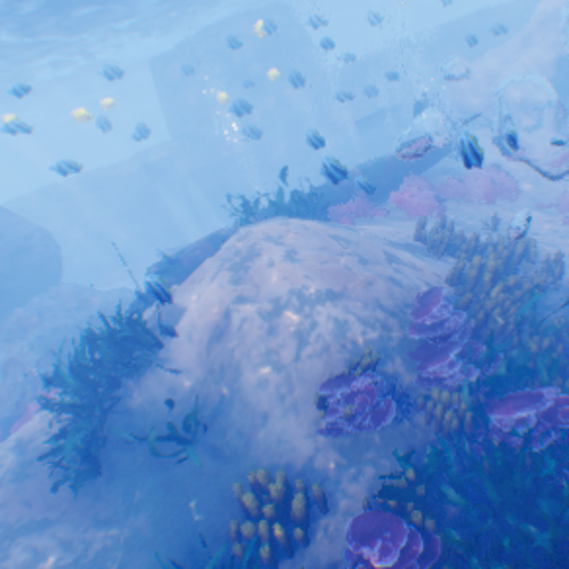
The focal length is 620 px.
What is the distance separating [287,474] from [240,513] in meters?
0.81

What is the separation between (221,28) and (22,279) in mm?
20325

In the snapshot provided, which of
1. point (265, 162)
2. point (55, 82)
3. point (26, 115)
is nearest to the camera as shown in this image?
point (265, 162)

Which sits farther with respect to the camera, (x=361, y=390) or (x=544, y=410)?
(x=361, y=390)

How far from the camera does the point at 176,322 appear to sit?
11425 mm

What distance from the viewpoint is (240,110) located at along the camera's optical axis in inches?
704

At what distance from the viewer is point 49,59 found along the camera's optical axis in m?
38.4

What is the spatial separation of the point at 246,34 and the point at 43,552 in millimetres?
32413

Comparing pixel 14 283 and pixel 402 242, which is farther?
pixel 14 283

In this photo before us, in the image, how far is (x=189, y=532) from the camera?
909 centimetres

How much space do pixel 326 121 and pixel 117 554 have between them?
28.4 meters

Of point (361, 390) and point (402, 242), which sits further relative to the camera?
point (402, 242)

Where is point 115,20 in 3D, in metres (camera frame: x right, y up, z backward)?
(-8.86, 14.26, -33.81)

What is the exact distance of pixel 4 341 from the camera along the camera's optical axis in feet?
64.6

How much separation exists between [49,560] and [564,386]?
7665 mm

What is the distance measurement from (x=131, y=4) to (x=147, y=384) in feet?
86.1

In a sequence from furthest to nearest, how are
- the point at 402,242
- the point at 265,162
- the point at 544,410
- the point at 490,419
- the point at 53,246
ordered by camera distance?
the point at 265,162
the point at 53,246
the point at 402,242
the point at 490,419
the point at 544,410

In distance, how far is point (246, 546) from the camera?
8.16 m

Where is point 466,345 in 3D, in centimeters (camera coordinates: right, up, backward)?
(296, -96, -983)

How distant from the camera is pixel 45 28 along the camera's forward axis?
30389 millimetres

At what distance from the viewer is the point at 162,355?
441 inches

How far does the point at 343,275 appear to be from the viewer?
1085 cm

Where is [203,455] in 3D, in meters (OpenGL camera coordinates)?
(-1.17, -2.56, -9.94)
